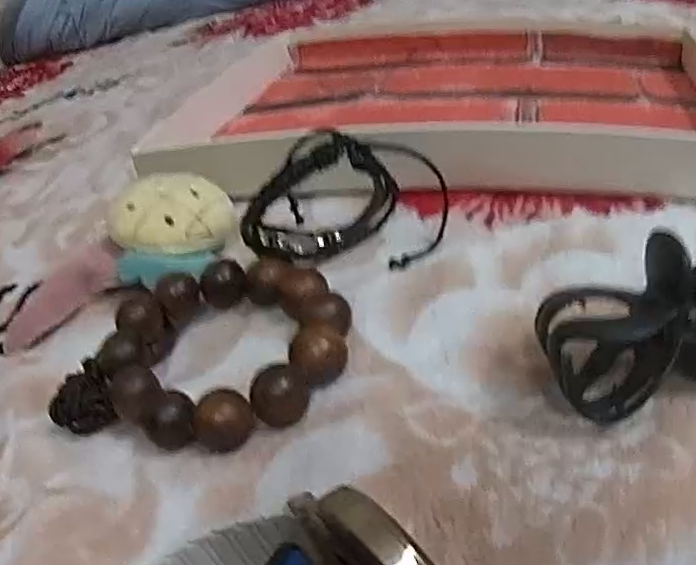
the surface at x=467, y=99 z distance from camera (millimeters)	386
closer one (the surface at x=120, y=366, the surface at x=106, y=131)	surface at x=120, y=366
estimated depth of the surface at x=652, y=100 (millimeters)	357
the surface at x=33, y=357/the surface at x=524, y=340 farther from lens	surface at x=33, y=357
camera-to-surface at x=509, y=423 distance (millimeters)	167
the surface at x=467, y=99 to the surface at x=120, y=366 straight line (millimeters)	278
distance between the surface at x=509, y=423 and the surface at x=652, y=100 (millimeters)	291
